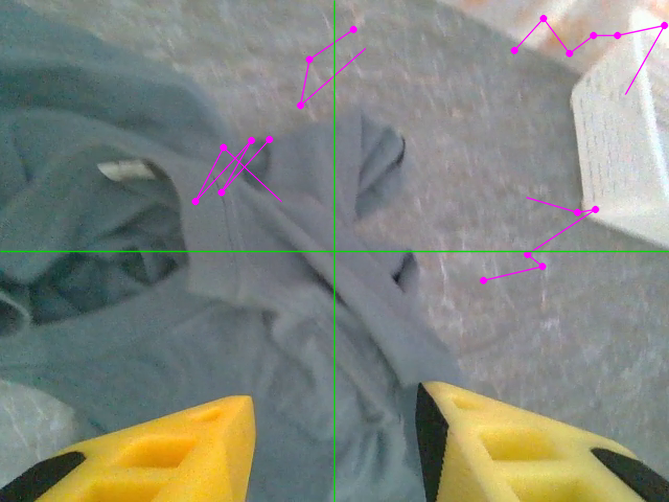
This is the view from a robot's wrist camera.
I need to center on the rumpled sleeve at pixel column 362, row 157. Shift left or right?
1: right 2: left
1: right
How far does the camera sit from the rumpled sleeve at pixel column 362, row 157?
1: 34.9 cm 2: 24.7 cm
1: 34.9 cm
